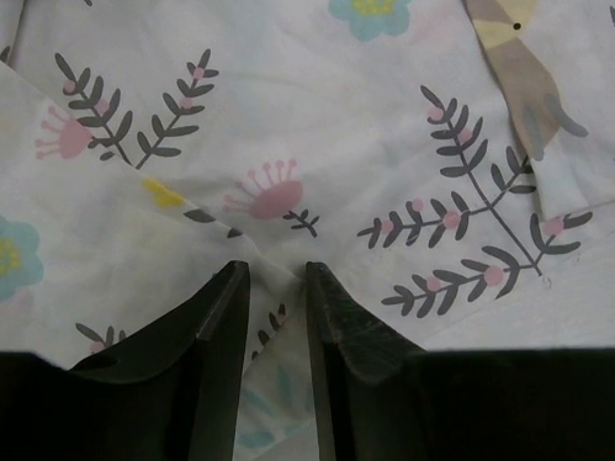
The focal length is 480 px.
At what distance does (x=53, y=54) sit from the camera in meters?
0.140

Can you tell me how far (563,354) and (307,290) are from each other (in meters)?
0.108

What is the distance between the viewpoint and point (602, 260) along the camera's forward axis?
150 millimetres

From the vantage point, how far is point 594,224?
5.87 inches

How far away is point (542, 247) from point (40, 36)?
16.5 cm

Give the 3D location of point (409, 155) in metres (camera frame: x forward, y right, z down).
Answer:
(0.145, 0.031, -0.022)

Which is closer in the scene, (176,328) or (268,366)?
(176,328)

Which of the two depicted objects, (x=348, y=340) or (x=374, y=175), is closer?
(x=348, y=340)

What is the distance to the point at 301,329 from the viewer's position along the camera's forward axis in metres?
0.150

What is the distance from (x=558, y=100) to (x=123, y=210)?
0.135 m

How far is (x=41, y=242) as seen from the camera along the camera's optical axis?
145 mm

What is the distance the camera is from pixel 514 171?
0.481 ft

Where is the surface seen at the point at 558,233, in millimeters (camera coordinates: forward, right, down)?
(149, 77, 1)

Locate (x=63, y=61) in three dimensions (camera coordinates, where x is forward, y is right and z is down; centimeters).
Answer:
(14.0, -7.3, -5.1)

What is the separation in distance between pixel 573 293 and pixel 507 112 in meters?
0.060

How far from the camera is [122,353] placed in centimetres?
7.8

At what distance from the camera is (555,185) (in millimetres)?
147

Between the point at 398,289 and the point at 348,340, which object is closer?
the point at 348,340

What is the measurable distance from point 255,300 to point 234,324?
25mm

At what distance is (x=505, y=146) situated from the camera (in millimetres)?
146

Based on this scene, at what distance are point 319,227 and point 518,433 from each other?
0.117m
